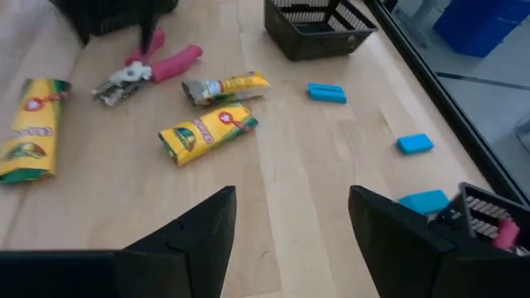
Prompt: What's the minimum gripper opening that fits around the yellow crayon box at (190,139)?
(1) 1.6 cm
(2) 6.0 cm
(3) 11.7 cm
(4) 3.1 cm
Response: 4

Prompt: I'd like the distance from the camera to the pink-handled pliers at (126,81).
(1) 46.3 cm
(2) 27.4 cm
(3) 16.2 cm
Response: 2

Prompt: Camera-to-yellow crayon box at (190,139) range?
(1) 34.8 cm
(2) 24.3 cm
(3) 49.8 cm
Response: 2

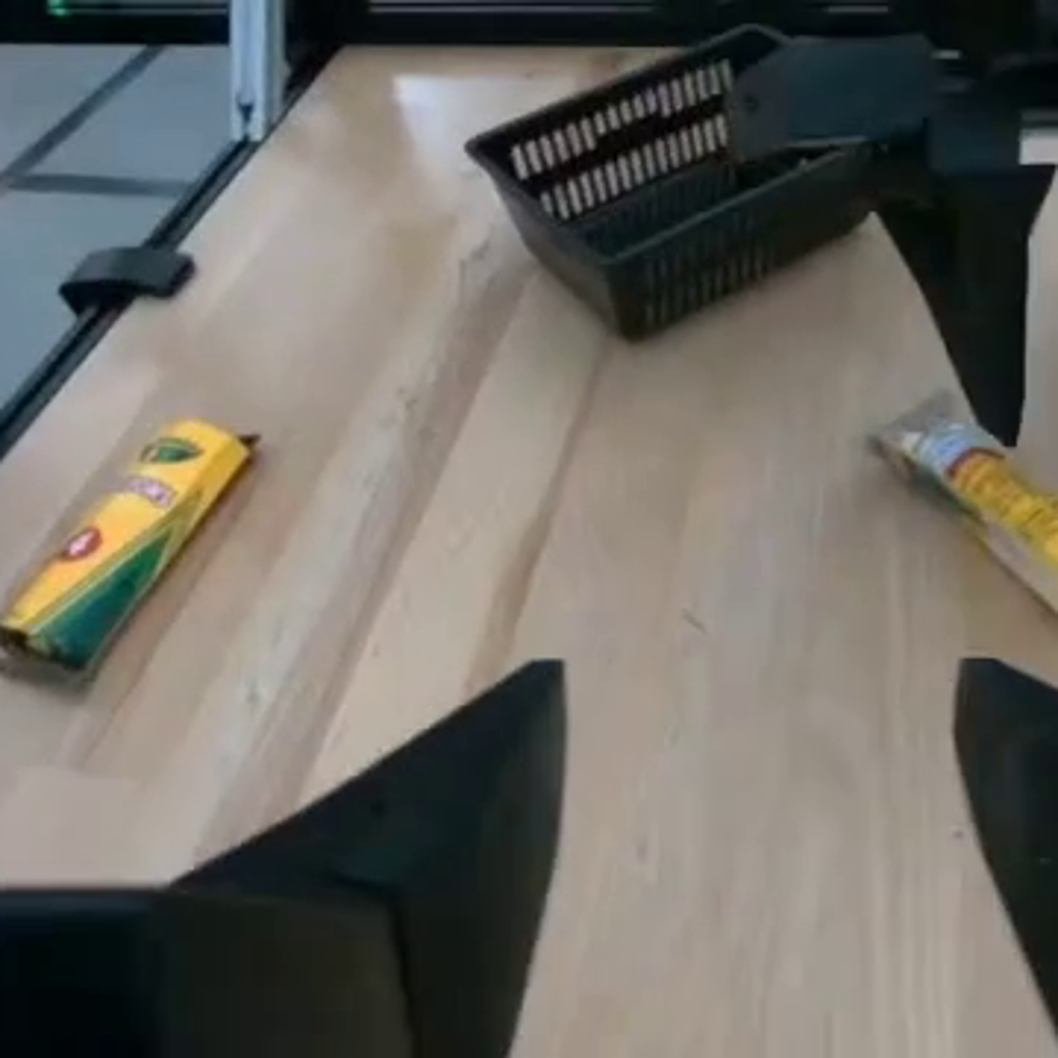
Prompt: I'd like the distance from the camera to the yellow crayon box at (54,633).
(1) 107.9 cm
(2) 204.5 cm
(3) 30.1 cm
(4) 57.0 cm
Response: 3

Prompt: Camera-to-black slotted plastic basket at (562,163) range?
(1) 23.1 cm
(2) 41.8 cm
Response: 2

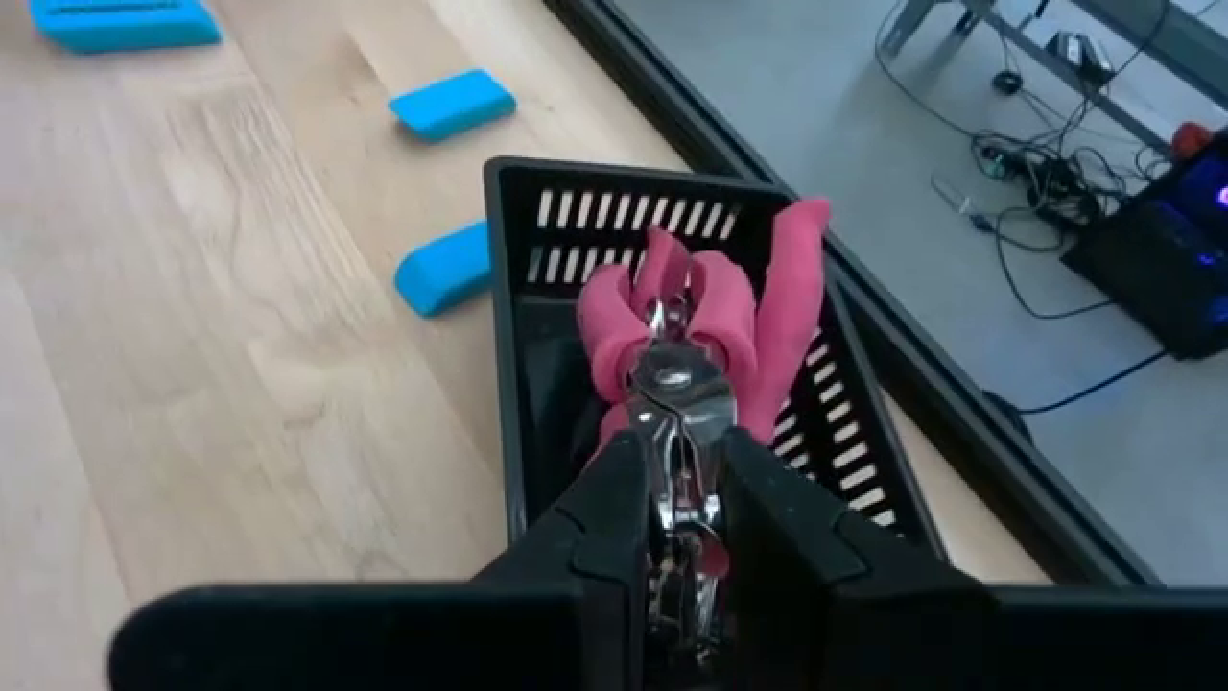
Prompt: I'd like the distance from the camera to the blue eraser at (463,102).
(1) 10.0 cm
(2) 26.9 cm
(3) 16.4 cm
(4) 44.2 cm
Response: 2

